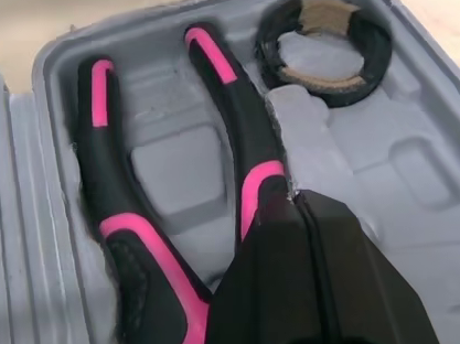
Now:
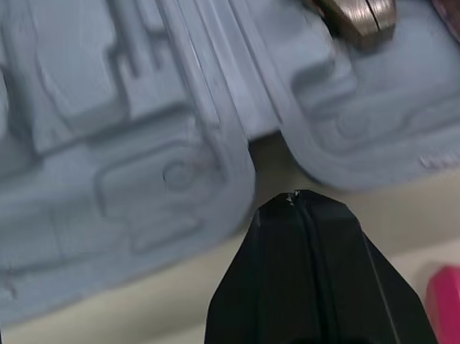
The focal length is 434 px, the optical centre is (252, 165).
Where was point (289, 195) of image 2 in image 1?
on the gripper
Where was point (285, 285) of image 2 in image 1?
on the gripper
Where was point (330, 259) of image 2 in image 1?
on the gripper
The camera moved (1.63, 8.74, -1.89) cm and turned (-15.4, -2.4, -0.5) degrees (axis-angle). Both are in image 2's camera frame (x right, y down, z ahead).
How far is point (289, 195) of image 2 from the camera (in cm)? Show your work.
Same point in image 1: it moves with the camera, so can't triangulate
Estimated depth ≈ 9.4 cm
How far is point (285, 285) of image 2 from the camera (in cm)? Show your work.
Same point in image 1: it moves with the camera, so can't triangulate
Estimated depth ≈ 6.4 cm
